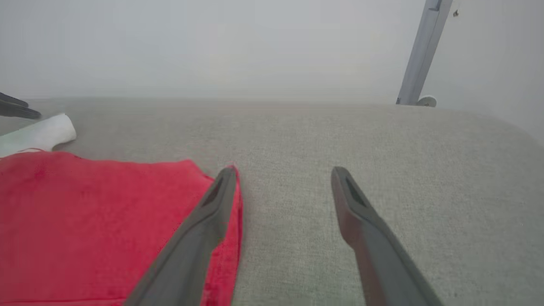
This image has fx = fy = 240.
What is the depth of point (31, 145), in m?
0.287
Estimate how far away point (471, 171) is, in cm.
25.3
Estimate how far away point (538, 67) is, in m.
0.485
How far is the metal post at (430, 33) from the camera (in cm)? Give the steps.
Real size ≈ 5.0 cm
Opposite edges: (417, 29), (440, 36)
Size in the image = sqrt((440 - 417)^2 + (36 - 29)^2) = 24 px
Depth = focal length * real size / size in the image = 240 * 5.0 / 24 = 50.0 cm
